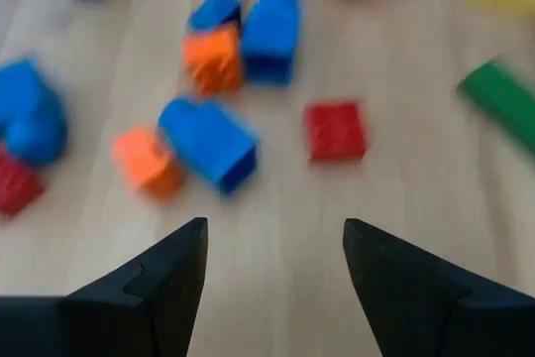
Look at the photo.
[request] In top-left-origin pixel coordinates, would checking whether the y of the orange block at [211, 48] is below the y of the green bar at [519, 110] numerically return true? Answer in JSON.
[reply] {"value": "yes"}
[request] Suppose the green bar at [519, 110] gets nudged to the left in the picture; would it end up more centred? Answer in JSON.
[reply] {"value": "yes"}
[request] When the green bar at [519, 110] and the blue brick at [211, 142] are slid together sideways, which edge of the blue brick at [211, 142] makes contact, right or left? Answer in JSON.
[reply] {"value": "right"}
